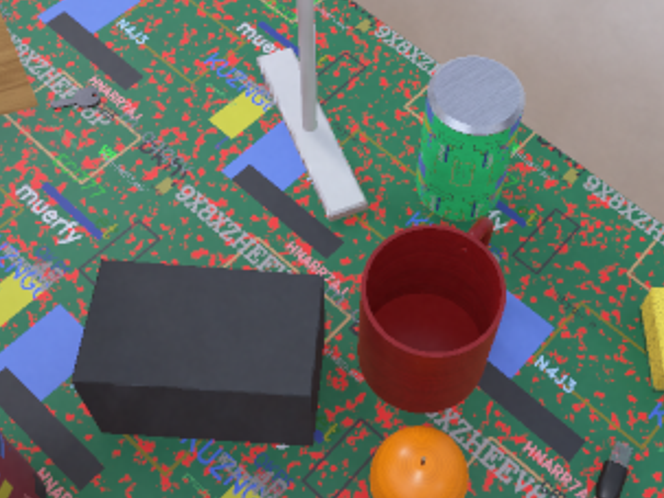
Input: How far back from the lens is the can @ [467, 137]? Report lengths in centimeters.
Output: 64.4
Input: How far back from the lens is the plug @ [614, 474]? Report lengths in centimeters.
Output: 64.4
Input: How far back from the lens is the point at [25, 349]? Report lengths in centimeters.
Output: 70.2
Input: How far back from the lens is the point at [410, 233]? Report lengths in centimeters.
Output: 63.3
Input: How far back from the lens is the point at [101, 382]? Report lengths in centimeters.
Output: 59.2
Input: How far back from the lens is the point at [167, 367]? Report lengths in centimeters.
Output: 59.5
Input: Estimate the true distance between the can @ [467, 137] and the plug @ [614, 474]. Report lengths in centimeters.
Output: 23.7
